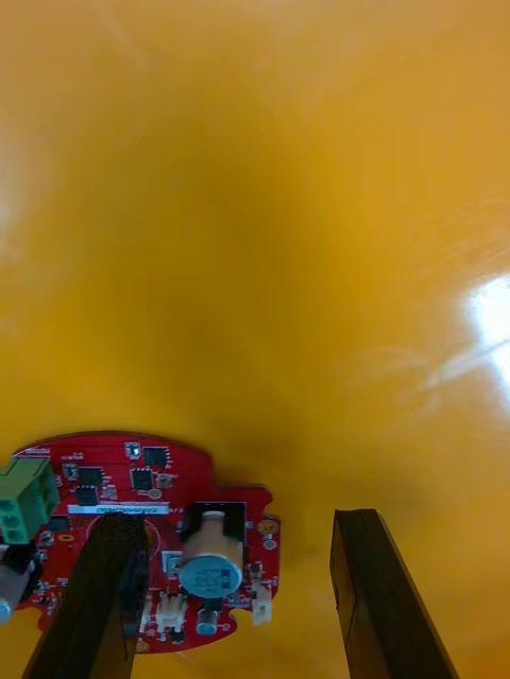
Prompt: Quick one: depth of the surface at 82,518? Reply in plain English.
Response: The surface at 82,518 sits about 11.5 cm away.

Prompt: Please report the distance between the lens and the surface at 488,631. Reply in plain English.
Response: Roughly 16.7 cm from the viewpoint.

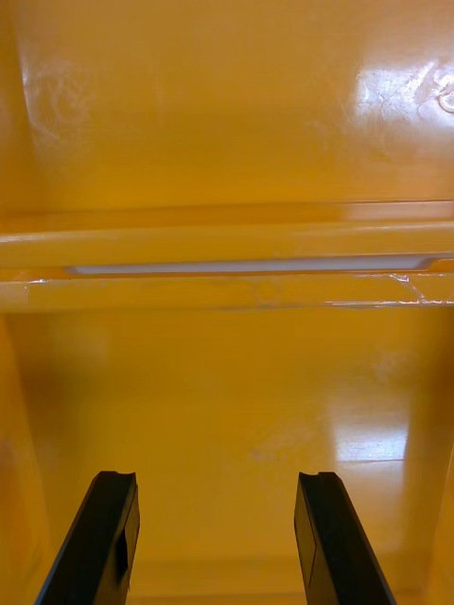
Prompt: Quick one: depth of the surface at 255,165? Reply in plain English.
Response: The surface at 255,165 sits about 20.8 cm away.

Prompt: Please report the distance between the lens and the surface at 70,387. Reply in plain English.
Response: Roughly 24.6 cm from the viewpoint.

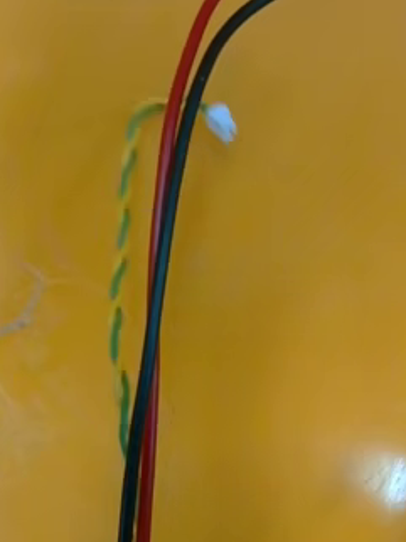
Prompt: Quick one: depth of the surface at 213,524? Reply in plain English.
Response: The surface at 213,524 sits about 15.8 cm away.

Prompt: Please report the distance between the lens and the surface at 285,472. Reply in plain English.
Response: Roughly 15.9 cm from the viewpoint.

